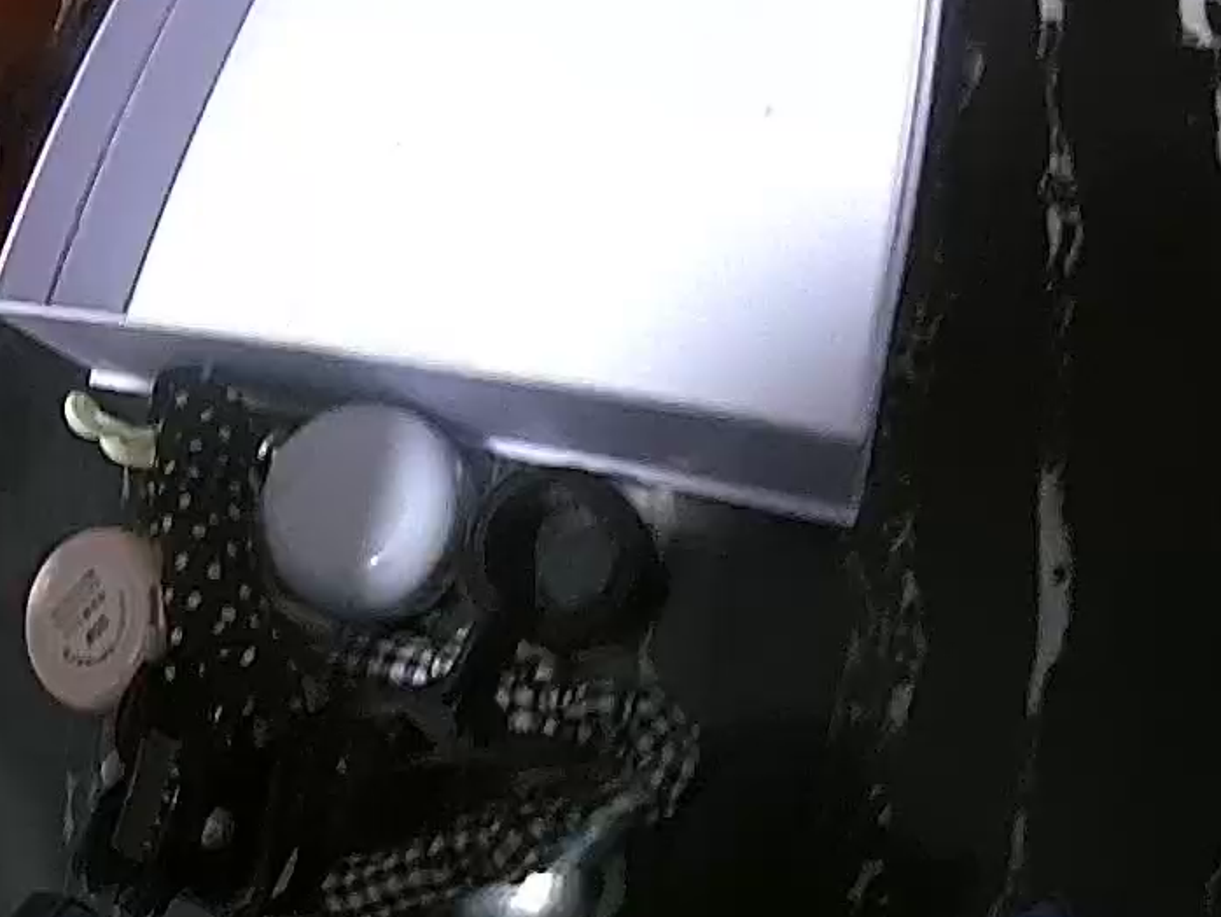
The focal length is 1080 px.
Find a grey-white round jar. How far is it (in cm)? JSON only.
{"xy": [368, 501], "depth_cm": 24.7}
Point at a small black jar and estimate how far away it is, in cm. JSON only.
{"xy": [567, 562], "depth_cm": 26.7}
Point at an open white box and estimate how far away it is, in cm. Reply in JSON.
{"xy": [429, 391], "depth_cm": 24.2}
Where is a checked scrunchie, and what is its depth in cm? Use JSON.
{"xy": [515, 776], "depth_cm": 25.0}
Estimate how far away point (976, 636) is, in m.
0.246
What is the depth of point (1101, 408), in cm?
24.7
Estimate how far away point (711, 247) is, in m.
0.273
